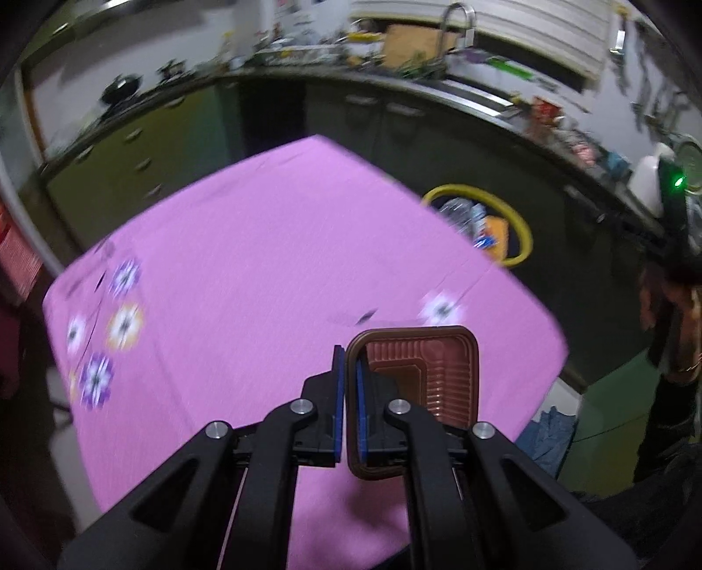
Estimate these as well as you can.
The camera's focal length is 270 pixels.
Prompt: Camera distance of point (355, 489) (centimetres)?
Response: 17.8 centimetres from the camera.

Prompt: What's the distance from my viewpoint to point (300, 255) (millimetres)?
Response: Around 326 millimetres.

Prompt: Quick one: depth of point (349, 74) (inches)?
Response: It's about 32.2 inches away.

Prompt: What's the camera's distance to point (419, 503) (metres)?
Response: Point (419, 503) sits about 0.043 metres away.

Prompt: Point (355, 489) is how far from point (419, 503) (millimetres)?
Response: Just about 181 millimetres.

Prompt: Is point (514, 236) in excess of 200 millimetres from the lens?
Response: Yep.

